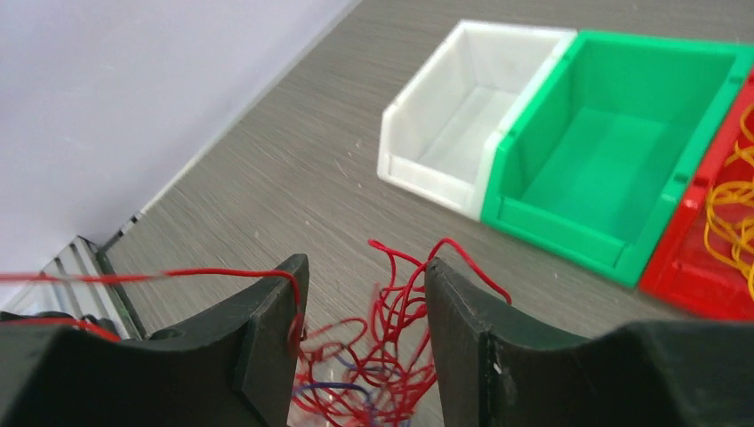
Q: If this photo were rotated 180 degrees, would the red plastic bin at 697,284 end up right of centre?
1. yes
2. no
A: 2
Q: Does the red plastic bin at 697,284 appear somewhere other than left of the photo's centre?
1. no
2. yes
A: 2
